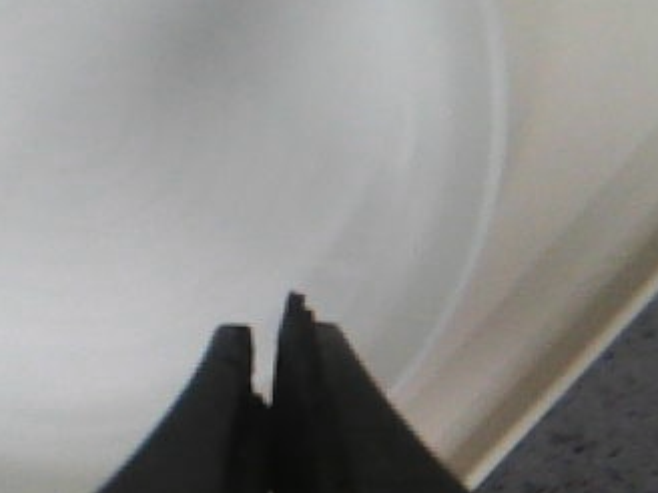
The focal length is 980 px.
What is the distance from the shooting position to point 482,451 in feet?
0.70

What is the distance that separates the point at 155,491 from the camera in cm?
8.1

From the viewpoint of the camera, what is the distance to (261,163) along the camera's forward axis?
0.21 metres

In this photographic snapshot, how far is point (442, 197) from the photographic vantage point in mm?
201

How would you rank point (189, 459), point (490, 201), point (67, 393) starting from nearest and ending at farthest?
point (189, 459) < point (490, 201) < point (67, 393)

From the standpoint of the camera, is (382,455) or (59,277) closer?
(382,455)

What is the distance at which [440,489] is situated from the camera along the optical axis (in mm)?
83

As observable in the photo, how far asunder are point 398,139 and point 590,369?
63mm

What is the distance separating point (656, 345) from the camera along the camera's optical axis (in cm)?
21.1

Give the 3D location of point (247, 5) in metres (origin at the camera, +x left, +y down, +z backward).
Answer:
(0.017, -0.050, -0.201)

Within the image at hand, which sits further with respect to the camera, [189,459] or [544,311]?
[544,311]

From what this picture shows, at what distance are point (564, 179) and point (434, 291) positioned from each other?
0.04 m

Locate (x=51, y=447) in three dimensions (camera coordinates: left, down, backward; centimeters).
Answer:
(6.0, 4.3, -21.3)

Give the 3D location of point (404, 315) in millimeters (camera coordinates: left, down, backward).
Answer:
(-15, 14, -202)

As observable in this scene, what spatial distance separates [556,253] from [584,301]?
1.1cm

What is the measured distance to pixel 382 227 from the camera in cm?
20.6

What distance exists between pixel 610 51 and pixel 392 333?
7.2 cm

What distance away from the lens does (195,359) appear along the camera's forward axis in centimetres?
21.3

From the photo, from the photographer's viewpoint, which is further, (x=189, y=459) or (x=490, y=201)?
(x=490, y=201)

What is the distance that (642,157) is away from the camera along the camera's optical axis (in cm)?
20.4

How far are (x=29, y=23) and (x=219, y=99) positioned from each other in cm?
4.4

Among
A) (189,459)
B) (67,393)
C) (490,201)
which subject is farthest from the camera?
(67,393)

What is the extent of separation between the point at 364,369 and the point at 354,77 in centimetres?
10.5
